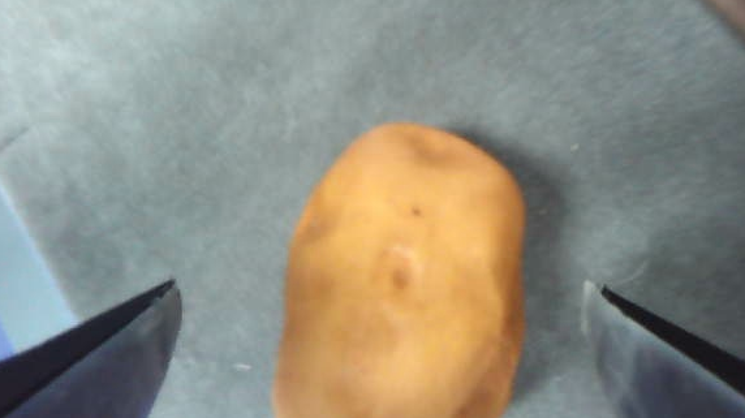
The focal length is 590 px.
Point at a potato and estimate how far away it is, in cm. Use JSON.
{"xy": [401, 347], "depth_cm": 12.6}
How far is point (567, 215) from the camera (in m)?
0.176
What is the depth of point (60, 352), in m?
0.093
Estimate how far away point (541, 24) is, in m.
0.184
